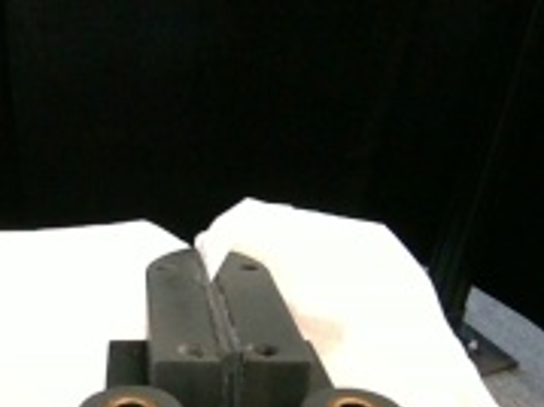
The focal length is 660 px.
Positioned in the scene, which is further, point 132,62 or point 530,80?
point 530,80

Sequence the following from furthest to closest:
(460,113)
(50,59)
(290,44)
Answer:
(460,113) → (290,44) → (50,59)

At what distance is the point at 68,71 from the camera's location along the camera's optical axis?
112.1cm

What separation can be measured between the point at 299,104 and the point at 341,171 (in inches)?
8.26

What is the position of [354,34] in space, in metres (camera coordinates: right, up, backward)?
(0.150, 0.324, -1.372)

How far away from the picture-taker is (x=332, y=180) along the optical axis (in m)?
1.52

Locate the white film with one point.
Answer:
(4, 359)

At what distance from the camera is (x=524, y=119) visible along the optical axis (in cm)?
150.2

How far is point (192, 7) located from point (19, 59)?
0.32 meters

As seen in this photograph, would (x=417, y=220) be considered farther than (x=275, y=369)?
Yes

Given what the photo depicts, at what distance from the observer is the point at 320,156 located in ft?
4.84

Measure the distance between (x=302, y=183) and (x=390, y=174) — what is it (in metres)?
0.22

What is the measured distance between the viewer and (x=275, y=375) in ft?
0.26

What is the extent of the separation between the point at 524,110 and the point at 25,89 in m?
1.00

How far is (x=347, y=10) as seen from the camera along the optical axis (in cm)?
134.3

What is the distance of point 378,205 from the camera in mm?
1607

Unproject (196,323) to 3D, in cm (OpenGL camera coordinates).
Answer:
(-1.0, -1.6, -8.7)

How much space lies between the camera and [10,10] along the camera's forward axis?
40.60 inches
